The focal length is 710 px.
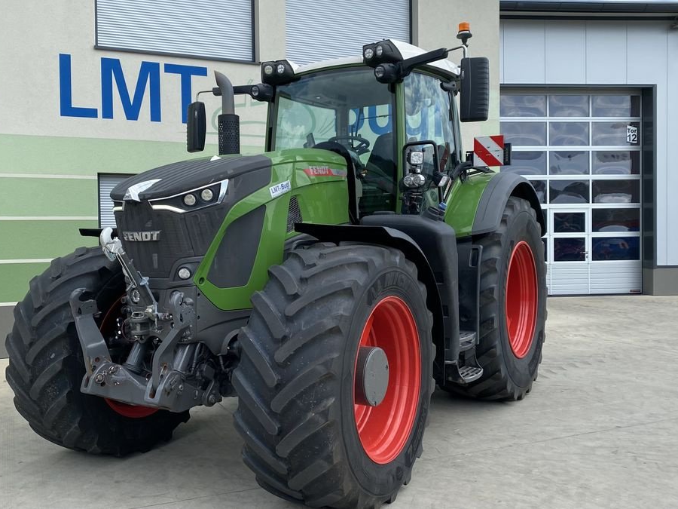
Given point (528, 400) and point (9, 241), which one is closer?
point (528, 400)

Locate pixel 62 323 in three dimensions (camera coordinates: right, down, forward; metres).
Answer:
(-1.45, 0.36, 3.66)

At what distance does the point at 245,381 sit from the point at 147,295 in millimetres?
700

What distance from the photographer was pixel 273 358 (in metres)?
2.94

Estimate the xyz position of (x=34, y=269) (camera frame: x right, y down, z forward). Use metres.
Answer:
(-3.19, 0.16, 7.27)

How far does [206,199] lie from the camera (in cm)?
333

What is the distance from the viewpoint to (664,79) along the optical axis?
12080mm

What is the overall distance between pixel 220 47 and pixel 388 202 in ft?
15.3

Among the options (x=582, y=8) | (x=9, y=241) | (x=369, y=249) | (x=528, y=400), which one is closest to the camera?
(x=369, y=249)

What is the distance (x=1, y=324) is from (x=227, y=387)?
15.1 feet

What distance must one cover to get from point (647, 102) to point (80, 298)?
11194mm

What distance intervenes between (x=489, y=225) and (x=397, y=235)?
145 centimetres

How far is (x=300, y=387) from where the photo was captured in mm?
2894

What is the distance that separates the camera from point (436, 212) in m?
4.70

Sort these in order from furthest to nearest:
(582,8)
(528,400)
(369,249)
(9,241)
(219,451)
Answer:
(582,8) > (9,241) > (528,400) > (219,451) > (369,249)

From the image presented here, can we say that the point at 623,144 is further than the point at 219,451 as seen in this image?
Yes

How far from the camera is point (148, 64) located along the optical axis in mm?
7799

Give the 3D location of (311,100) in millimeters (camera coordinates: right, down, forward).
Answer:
(-179, -998, 4590)

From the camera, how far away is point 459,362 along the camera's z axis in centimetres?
467

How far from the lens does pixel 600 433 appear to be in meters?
4.49

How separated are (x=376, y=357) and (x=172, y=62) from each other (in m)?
5.71

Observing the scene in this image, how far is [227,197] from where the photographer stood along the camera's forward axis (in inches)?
133

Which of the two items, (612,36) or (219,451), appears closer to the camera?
(219,451)
